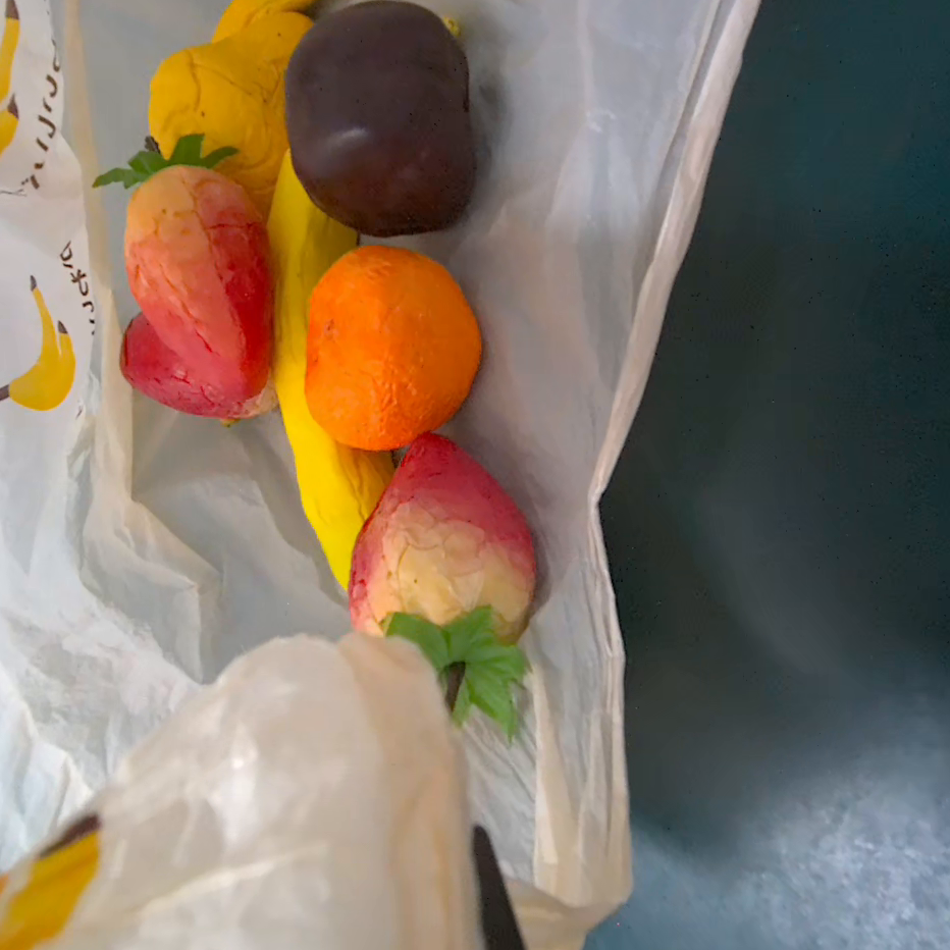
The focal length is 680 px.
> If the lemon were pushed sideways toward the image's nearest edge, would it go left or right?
Left.
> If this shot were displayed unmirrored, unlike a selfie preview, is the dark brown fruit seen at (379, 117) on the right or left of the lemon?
Right.
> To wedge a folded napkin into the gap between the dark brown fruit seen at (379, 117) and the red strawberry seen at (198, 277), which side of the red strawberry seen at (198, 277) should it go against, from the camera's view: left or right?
Right.
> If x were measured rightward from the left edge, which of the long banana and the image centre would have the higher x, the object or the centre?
The centre.
